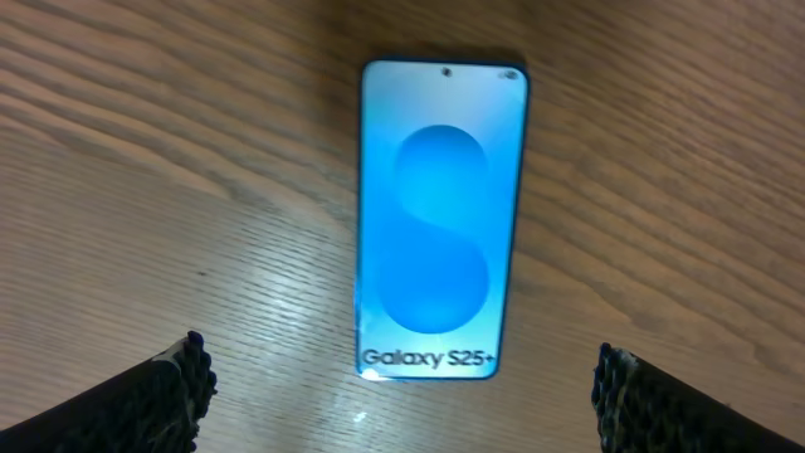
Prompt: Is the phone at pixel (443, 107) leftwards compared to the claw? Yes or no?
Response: No

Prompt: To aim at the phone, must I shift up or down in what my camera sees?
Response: up

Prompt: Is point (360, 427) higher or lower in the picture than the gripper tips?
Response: Lower

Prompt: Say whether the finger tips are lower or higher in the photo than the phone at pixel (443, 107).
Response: Lower

